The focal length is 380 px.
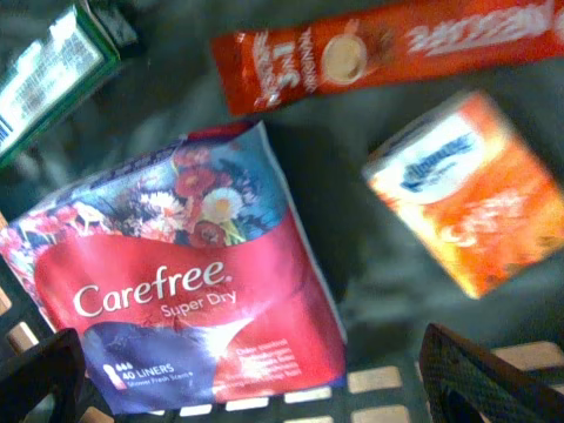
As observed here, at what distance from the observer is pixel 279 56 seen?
158mm

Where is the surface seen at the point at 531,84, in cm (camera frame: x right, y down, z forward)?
(10.3, -5.3, 16.4)

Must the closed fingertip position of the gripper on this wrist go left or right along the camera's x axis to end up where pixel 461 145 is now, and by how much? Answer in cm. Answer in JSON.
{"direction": "right", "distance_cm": 7.5}

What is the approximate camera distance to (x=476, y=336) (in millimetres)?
207

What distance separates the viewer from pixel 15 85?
0.496ft

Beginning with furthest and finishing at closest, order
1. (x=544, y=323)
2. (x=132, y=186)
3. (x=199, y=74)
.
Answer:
(x=544, y=323) → (x=199, y=74) → (x=132, y=186)

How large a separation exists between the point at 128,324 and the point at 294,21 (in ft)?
0.50

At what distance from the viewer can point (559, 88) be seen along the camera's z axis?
0.16m

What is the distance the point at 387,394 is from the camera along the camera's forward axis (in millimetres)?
193

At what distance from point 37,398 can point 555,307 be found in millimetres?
223

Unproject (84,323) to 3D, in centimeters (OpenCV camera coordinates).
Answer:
(-9.3, 5.3, 17.2)

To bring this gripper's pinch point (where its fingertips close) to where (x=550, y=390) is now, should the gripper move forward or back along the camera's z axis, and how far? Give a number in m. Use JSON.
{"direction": "back", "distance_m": 0.029}

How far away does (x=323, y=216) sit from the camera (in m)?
0.20

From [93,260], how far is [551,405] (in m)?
0.16

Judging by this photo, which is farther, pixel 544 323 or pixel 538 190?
pixel 544 323

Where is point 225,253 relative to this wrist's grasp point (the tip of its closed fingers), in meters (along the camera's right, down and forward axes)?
(-0.015, -0.017, 0.058)

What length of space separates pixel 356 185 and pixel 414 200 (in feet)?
0.12

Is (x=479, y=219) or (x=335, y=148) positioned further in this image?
(x=335, y=148)

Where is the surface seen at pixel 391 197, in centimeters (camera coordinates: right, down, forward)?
(4.5, -0.6, 16.0)

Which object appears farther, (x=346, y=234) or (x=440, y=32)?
(x=346, y=234)

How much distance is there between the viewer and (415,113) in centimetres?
17.3

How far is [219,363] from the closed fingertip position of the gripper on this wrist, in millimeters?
91

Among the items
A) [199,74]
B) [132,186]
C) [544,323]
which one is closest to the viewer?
[132,186]

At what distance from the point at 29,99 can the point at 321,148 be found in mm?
130

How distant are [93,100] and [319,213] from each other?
12.7cm

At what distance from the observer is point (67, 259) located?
162 mm

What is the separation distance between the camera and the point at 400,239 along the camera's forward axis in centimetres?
19.6
